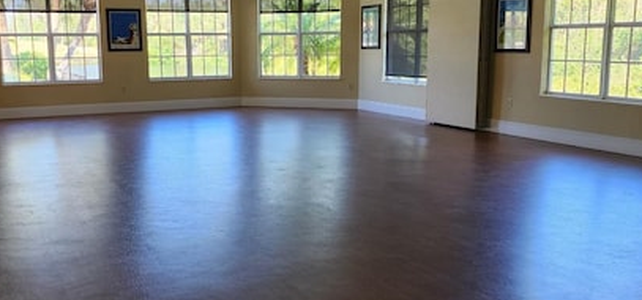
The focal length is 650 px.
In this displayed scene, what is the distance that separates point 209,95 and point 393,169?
6.92 metres

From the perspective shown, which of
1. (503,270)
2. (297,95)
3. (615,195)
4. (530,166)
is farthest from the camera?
(297,95)

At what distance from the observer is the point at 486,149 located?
811cm

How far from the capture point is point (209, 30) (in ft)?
41.7

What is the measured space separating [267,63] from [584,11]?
640 cm

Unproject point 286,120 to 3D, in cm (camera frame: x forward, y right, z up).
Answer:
(1083, -59, 49)

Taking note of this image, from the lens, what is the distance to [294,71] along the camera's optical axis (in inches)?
506

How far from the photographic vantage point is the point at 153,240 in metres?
4.30

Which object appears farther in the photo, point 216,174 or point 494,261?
point 216,174

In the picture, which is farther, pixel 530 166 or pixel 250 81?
pixel 250 81

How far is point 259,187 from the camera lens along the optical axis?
19.5 ft

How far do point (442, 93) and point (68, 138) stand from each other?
5593 mm

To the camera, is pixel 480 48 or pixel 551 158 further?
pixel 480 48

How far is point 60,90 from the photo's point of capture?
37.6ft

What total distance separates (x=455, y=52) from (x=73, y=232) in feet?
22.4

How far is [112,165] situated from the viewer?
6.94 meters

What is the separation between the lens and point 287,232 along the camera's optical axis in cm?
454

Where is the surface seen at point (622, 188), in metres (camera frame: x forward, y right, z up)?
(6.02, 2.65, -0.34)

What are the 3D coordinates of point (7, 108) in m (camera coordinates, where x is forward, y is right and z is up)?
(11.02, -5.54, 0.74)

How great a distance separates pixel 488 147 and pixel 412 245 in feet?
13.8

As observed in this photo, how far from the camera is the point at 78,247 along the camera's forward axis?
4.12 meters

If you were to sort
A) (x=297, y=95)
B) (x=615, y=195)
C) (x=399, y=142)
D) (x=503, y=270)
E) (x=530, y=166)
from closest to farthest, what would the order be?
(x=503, y=270) → (x=615, y=195) → (x=530, y=166) → (x=399, y=142) → (x=297, y=95)

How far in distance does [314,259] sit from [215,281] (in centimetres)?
68
